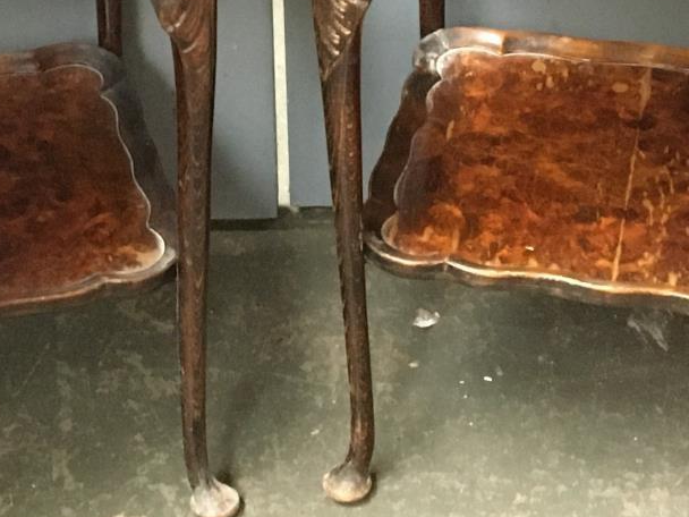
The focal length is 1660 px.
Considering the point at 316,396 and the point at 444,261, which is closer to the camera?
the point at 444,261

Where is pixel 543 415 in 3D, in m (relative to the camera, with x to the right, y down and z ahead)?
(0.22, 0.17, 1.86)

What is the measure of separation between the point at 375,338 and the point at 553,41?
408mm

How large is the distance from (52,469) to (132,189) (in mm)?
336

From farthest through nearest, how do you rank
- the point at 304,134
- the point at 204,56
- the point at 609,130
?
1. the point at 304,134
2. the point at 609,130
3. the point at 204,56

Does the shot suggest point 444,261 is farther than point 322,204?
No

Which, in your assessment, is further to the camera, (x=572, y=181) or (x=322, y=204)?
(x=322, y=204)

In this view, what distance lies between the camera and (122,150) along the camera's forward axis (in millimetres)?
1714

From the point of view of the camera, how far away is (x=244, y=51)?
194 cm

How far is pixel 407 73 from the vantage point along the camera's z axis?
1987 millimetres

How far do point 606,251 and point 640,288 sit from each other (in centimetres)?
6

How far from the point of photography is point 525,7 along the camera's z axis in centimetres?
195

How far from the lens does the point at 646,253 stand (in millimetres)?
1571

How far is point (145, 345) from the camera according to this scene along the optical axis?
1.94m

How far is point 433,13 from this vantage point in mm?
1868

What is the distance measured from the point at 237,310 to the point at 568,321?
1.29 ft

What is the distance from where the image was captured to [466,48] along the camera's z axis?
1.82 m

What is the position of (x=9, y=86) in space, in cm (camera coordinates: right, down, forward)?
(-37, -19, 181)

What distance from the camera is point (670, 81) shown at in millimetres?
1787

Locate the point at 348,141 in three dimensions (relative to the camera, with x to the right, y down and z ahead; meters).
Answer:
(0.00, -0.11, 1.52)

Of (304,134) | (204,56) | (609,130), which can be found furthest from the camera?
(304,134)

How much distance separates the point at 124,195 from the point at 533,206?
1.33 feet

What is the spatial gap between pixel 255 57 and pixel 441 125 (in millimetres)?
316
